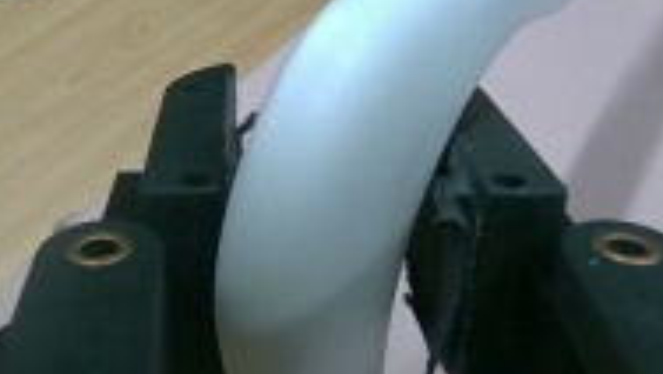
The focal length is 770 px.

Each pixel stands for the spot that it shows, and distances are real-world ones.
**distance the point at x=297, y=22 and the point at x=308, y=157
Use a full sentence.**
The actual distance between the point at x=297, y=22 and the point at x=308, y=157 is close to 0.389 metres.

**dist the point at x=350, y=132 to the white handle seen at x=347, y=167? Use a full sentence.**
A string stretched from the point at x=350, y=132 to the white handle seen at x=347, y=167 would measure 0.004 metres.

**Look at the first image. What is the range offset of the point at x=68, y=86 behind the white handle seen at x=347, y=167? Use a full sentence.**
The point at x=68, y=86 is farther from the camera than the white handle seen at x=347, y=167 by 0.307 metres.

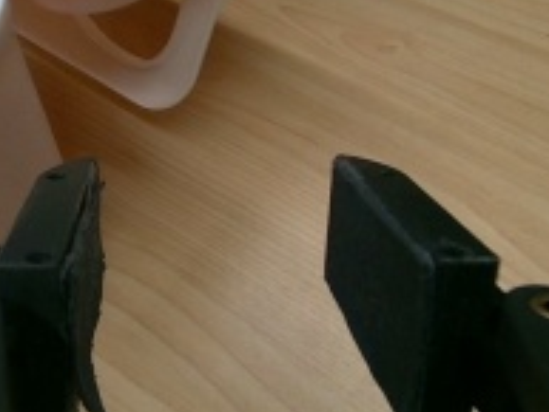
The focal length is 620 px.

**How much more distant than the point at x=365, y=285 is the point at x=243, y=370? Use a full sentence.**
Measured from the camera, the point at x=243, y=370 sits behind the point at x=365, y=285 by 0.139 metres.

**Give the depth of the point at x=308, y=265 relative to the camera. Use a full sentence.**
The scene depth at the point at x=308, y=265 is 0.254 metres.

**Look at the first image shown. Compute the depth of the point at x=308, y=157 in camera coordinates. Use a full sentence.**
The depth of the point at x=308, y=157 is 0.082 metres.

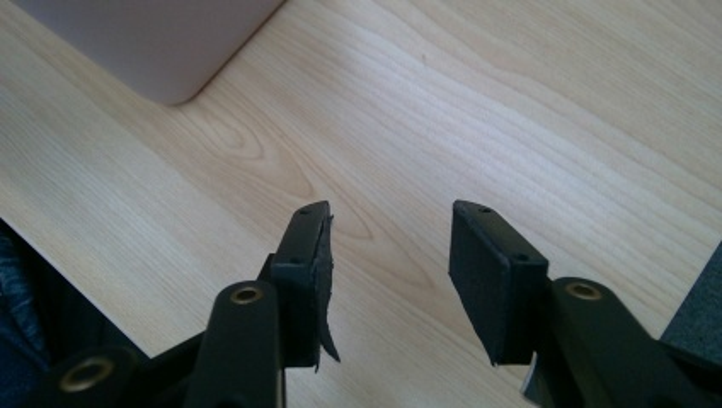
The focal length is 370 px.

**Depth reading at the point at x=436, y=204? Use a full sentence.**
The point at x=436, y=204 appears at a camera distance of 0.199 metres.

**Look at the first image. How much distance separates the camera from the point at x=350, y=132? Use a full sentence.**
The estimated depth of the point at x=350, y=132 from the camera is 0.083 metres.

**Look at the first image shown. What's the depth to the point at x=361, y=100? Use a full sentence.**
Seen from the camera, the point at x=361, y=100 lies at a depth of 0.083 metres.

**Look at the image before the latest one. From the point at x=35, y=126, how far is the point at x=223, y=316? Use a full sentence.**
The distance of the point at x=35, y=126 from the point at x=223, y=316 is about 0.106 metres.

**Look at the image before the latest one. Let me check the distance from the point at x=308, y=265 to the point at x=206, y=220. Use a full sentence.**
The straight-line distance between the point at x=308, y=265 and the point at x=206, y=220 is 0.046 metres.

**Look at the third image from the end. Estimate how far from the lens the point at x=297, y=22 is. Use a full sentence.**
The distance from the camera to the point at x=297, y=22 is 0.458 metres.

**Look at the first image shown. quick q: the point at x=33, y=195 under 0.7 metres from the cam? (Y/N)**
Y

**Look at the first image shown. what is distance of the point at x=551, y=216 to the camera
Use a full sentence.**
The distance between the lens and the point at x=551, y=216 is 0.083 metres.

